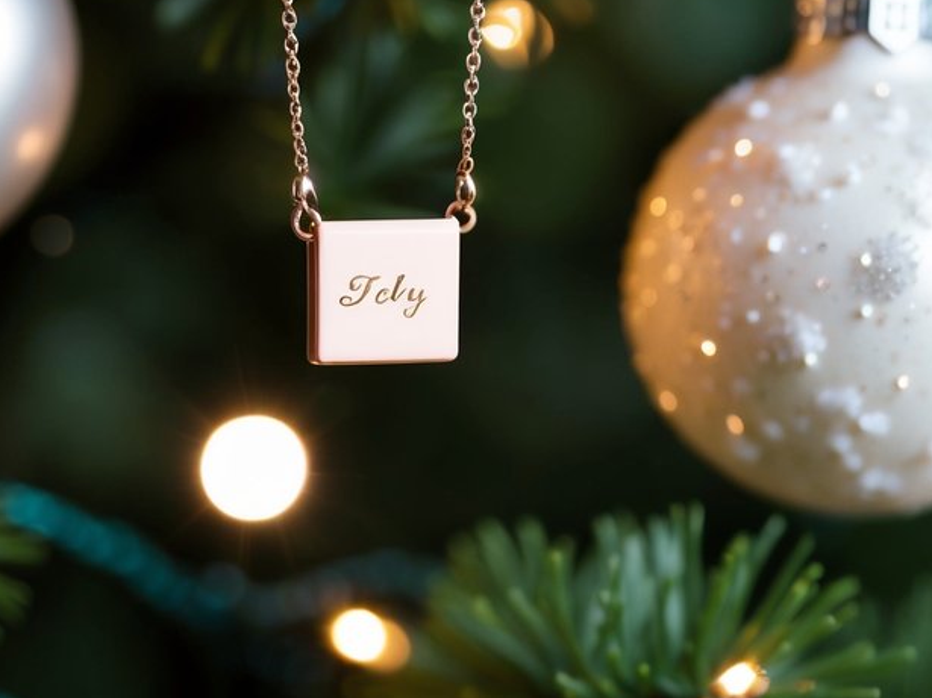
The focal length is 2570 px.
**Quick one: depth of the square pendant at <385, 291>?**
42.3 cm

